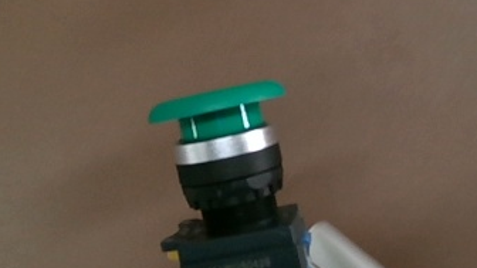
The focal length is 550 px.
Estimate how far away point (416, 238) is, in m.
0.359
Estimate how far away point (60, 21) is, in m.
0.403
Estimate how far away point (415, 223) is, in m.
0.360
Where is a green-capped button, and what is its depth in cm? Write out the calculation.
Position in the image: (226, 112)
Edge pixels: (214, 92), (223, 135)
Apparent span = sqrt((223 - 214)**2 + (135 - 92)**2) = 44 px
Physical span ~ 1.2 cm
Depth = focal length * physical span / apparent span = 550 * 1.2 / 44 = 15.0 cm
